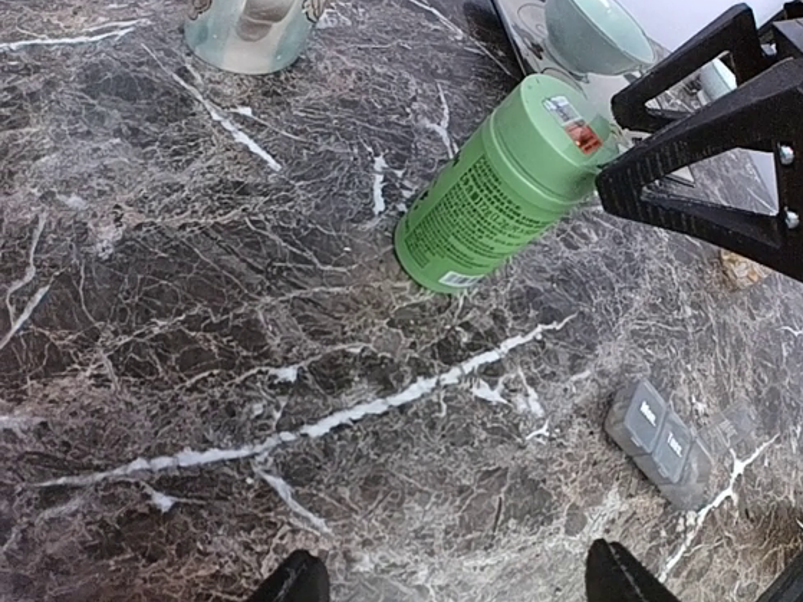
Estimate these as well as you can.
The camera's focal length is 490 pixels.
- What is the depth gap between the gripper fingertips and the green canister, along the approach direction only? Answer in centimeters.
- 10.7 cm
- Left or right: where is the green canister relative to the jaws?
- Right
